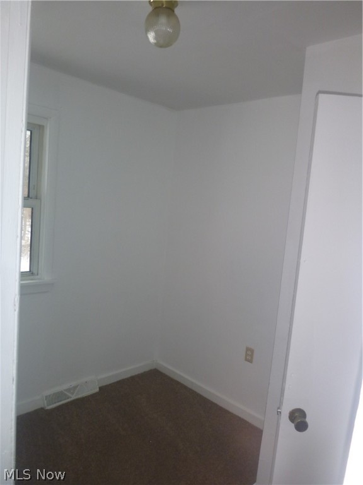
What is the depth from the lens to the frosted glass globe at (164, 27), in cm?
151.0
